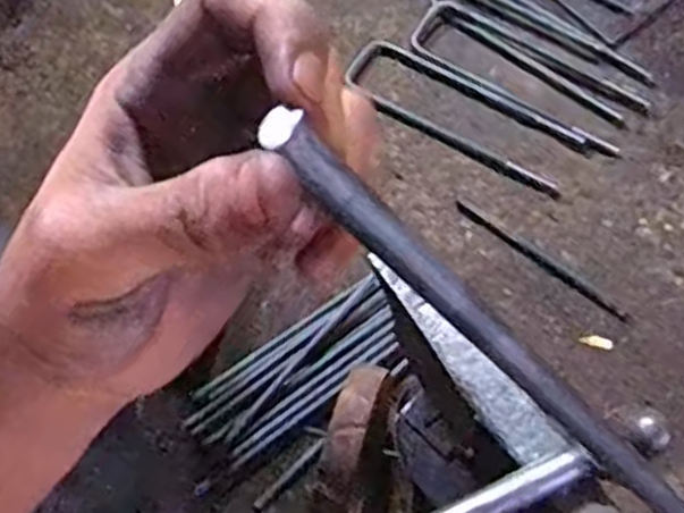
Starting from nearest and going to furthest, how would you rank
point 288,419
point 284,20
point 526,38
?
point 284,20
point 288,419
point 526,38

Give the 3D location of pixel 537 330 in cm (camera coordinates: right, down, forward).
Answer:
(25.4, 9.7, 104.6)

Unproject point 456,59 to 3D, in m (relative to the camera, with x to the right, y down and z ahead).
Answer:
(0.179, -0.307, 1.257)

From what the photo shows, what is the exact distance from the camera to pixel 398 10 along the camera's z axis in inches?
50.71

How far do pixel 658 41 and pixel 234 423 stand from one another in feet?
2.872

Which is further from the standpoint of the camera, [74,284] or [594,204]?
[594,204]

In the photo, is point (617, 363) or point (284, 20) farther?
point (617, 363)

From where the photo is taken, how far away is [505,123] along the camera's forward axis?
1204 millimetres

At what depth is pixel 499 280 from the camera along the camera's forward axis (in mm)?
1078

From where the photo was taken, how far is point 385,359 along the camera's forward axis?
100.7 cm

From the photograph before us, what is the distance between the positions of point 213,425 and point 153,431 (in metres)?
0.075

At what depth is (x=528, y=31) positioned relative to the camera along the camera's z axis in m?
1.272

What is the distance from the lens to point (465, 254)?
1099 millimetres

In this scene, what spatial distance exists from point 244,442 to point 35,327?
2.614 feet

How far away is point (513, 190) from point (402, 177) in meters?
0.160

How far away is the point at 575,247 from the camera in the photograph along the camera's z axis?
3.587 ft

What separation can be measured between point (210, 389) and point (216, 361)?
1.56 inches

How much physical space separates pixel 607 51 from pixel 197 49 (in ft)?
3.903

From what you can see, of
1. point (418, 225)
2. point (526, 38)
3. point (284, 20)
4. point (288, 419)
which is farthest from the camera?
point (526, 38)

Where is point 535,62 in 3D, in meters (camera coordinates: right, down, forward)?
(0.303, -0.302, 1.251)

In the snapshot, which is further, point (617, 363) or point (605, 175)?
point (605, 175)

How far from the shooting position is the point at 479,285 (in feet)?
3.533

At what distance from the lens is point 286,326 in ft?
3.422
